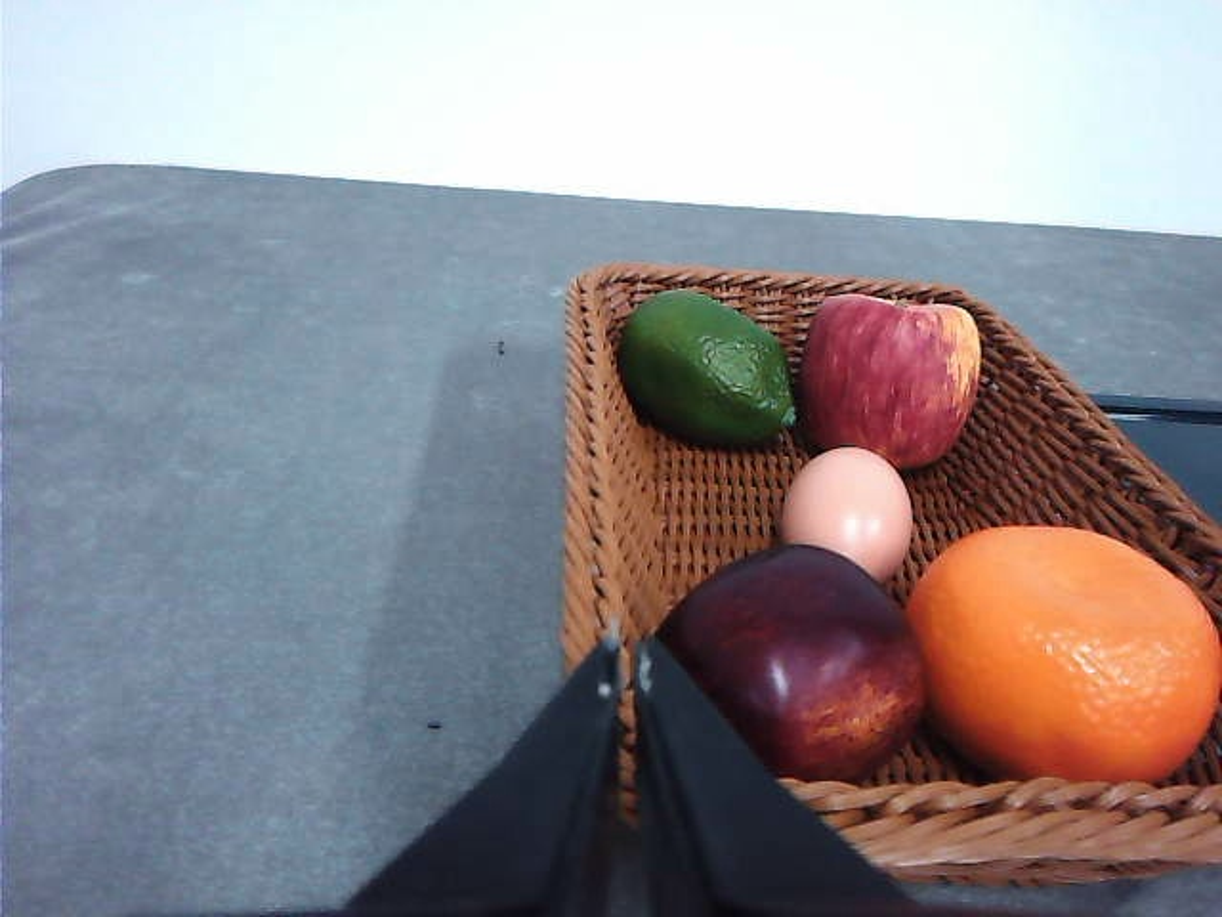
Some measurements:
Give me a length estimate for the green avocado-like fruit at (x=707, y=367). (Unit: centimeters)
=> Roughly 8.3 cm.
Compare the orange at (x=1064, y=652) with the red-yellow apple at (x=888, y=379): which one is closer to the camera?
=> The orange is the nearer one.
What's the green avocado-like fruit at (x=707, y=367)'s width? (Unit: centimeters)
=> My estimate is 5.8 cm.
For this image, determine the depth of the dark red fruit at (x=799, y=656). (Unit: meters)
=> The camera is 0.199 m from the dark red fruit at (x=799, y=656).
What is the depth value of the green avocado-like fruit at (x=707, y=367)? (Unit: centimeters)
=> About 34.9 cm.
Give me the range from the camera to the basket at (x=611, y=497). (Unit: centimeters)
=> I'd estimate 25.8 cm.
